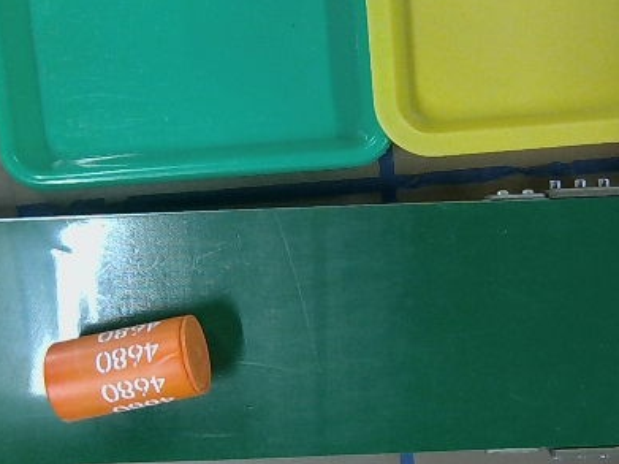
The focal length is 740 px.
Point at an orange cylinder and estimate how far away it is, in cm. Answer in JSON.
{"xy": [151, 363], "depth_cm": 41.1}
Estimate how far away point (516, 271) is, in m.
0.43
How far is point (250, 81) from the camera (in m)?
0.48
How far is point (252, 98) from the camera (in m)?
0.49
